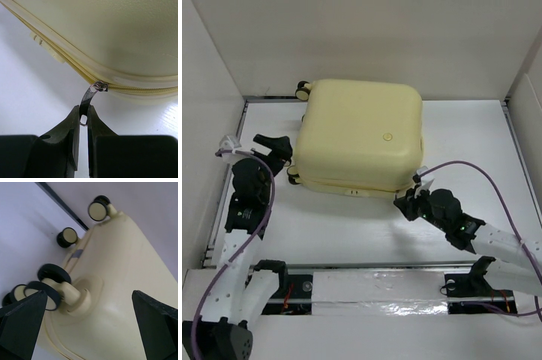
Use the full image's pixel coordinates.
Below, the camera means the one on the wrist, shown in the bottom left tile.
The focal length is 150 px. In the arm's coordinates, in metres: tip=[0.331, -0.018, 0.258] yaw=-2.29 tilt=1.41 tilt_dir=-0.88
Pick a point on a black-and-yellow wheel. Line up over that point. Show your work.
Black-and-yellow wheel: at (53, 280)
Going straight down, the gripper lands at: (8, 323)
Error right in the picture ≈ 0.003 m
Error up in the picture ≈ 0.042 m
Picture right, in the arm's axes = (cos(yaw), sin(yaw)) = (cos(-2.29), sin(-2.29)) = (-0.659, -0.752)
Picture up, in the arm's axes = (-sin(yaw), cos(yaw)) = (0.752, -0.659)
Move = error right * picture right + error up * picture up = 0.003 * (-0.659, -0.752) + 0.042 * (0.752, -0.659) = (0.030, -0.030) m
Goal = tip + move = (0.331, -0.018) + (0.030, -0.030) = (0.361, -0.048) m
Distance to move = sqrt(0.030^2 + (-0.030)^2) = 0.042 m
Already lined up (within 0.02 m)? 0.042 >= 0.02, so no
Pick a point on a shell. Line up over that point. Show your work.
Shell: at (124, 282)
Going straight down, the gripper lands at: (8, 323)
Error right in the picture ≈ 0.110 m
Error up in the picture ≈ 0.054 m
Picture right, in the arm's axes = (cos(yaw), sin(yaw)) = (cos(-2.29), sin(-2.29)) = (-0.659, -0.752)
Picture up, in the arm's axes = (-sin(yaw), cos(yaw)) = (0.752, -0.659)
Move = error right * picture right + error up * picture up = 0.110 * (-0.659, -0.752) + 0.054 * (0.752, -0.659) = (-0.032, -0.118) m
Goal = tip + move = (0.331, -0.018) + (-0.032, -0.118) = (0.299, -0.136) m
Distance to move = sqrt((-0.032)^2 + (-0.118)^2) = 0.122 m
Already lined up (within 0.02 m)? 0.122 >= 0.02, so no
